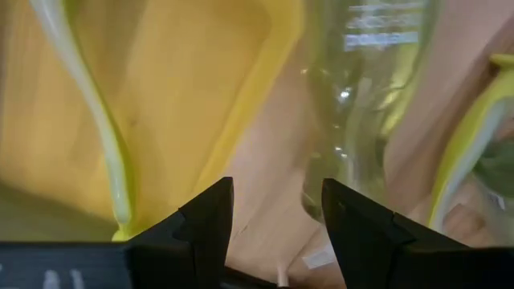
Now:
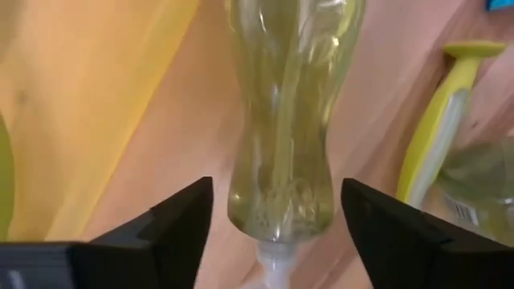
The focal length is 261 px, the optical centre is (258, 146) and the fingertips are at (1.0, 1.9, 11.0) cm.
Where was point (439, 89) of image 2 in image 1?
[482, 95]
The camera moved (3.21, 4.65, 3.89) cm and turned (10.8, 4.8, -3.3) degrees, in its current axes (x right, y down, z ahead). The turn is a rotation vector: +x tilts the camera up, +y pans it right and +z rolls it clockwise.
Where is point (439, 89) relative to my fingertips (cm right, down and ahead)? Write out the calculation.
Match in image 1: (482, 95)
Lens distortion: small
With the camera's turn undone = (482, 95) rotated by (-10.8, -4.8, 3.3) degrees = (445, 158)
Shift in y = 158 − 89 = 69 px
Pixels from centre = 158 − 146 = 12 px
Depth = (focal length × move down − pixels from centre × move ahead) / shift = (261 × 4.65 − 12 × 3.89) / 69 = (1213.65 − 46.68) / 69 = 1166.97 / 69 = 16.9 cm
Right of the camera ≈ 11.9 cm
Down from the camera ≈ -3.7 cm
Offset = (right, down, depth) − fingertips = (11.9, -3.7, 16.9) − (1.0, 1.9, 11.0) = (10.9, -5.6, 5.9) cm
Would closing now pinch that exact spot? no
